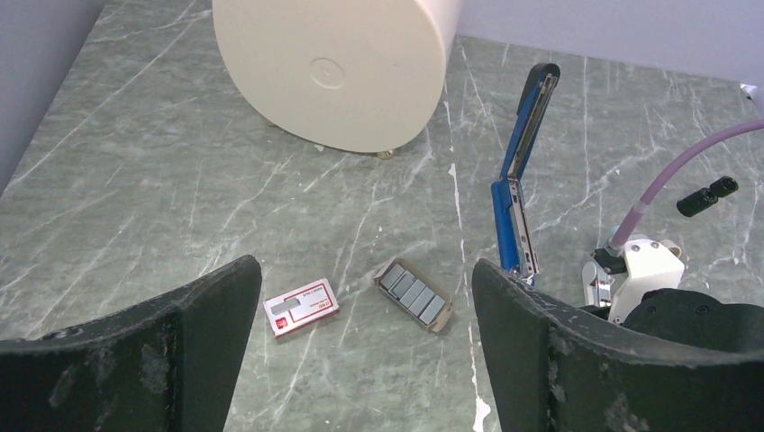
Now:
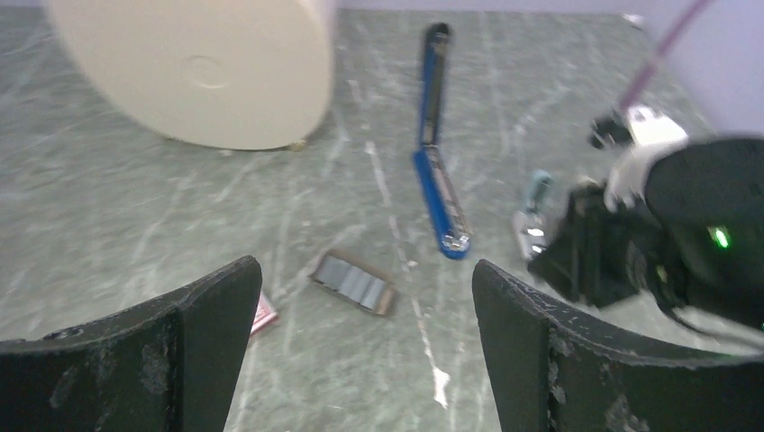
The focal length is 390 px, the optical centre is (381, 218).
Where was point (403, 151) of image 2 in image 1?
[483, 179]
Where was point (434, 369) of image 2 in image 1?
[477, 398]
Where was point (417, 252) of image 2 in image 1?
hidden
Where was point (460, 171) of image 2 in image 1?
[537, 210]
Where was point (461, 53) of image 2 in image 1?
[559, 95]
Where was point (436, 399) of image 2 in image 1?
[474, 428]
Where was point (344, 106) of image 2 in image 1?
[434, 125]
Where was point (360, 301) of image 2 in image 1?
[418, 314]
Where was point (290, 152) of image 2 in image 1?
[378, 159]
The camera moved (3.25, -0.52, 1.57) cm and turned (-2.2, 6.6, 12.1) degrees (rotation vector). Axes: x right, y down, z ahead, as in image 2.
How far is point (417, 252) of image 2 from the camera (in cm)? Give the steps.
In image 1: hidden, so can't triangulate
Depth ≈ 45.3 cm
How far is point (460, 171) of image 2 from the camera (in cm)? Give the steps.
In image 1: (537, 210)
Lens distortion: small
Corrected for the turn = (537, 210) rotated by (2.2, -6.6, -12.1) degrees = (481, 169)
Parallax in x = 481 - 460 = 21 px
Pixels from centre = 481 - 381 = 100 px
Depth = (focal length · move right - pixels from centre · move ahead) / parallax = (390 · 3.25 - 100 · 1.57) / 21 = (1267.5 - 157) / 21 = 1110.5 / 21 = 52.9 cm
